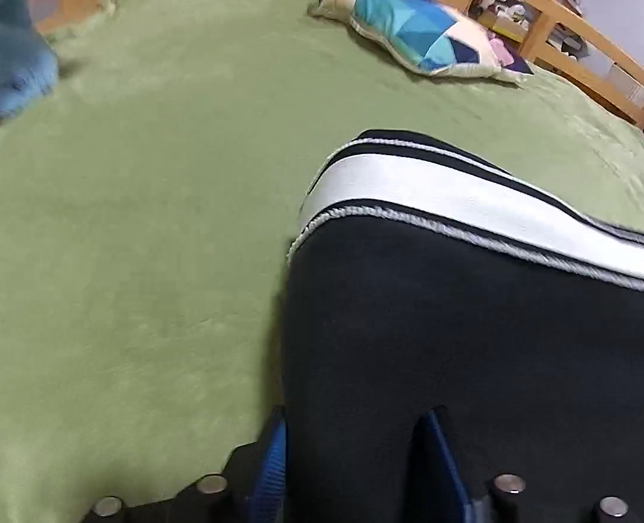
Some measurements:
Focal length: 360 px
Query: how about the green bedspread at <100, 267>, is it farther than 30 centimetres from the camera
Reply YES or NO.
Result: NO.
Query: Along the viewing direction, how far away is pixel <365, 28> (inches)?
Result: Roughly 20.5 inches.
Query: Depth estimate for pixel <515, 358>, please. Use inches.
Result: Roughly 5.4 inches.
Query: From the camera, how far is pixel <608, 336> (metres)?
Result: Roughly 0.153 metres.
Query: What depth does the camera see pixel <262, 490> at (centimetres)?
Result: Roughly 7.7 centimetres.
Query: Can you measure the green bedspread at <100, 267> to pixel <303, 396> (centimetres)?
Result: Roughly 14.9 centimetres.
